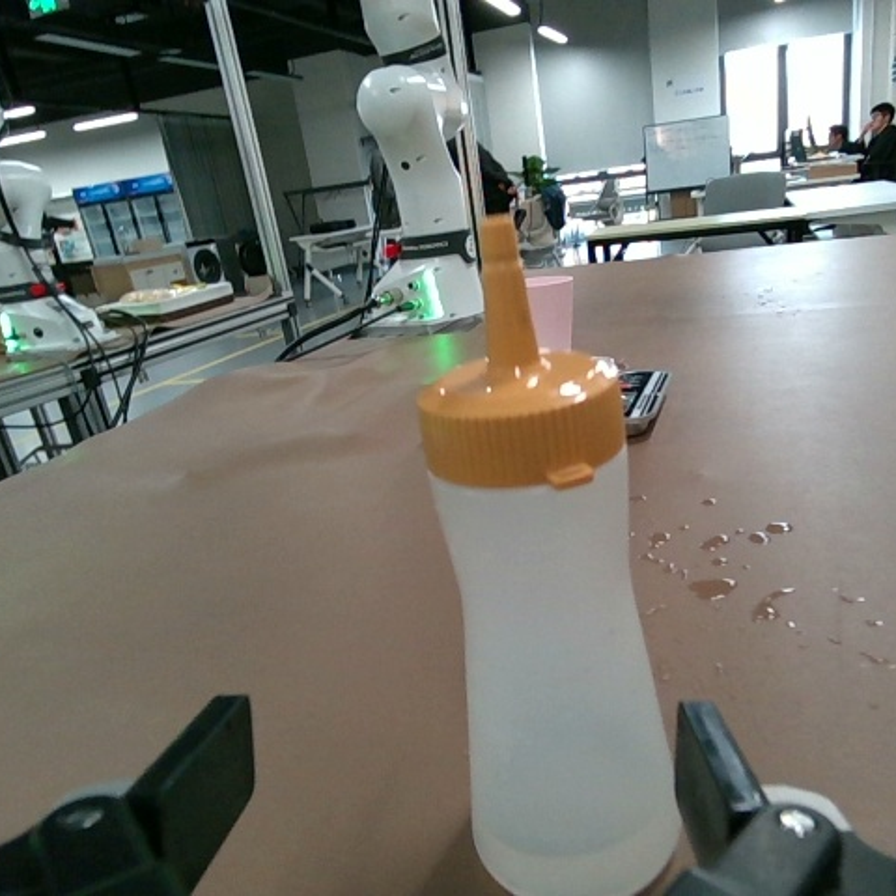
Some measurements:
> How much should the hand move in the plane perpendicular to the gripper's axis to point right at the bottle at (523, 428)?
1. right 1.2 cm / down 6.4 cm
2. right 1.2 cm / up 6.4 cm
2
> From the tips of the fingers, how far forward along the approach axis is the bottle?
1.1 cm
